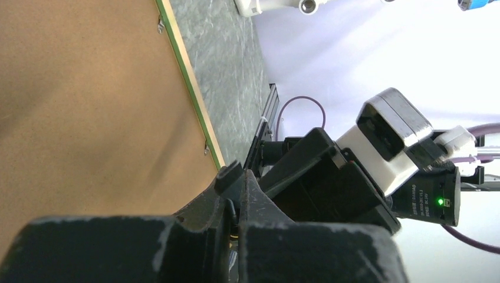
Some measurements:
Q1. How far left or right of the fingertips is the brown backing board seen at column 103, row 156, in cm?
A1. left 12

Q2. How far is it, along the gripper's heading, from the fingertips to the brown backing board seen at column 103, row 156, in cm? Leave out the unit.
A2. 5

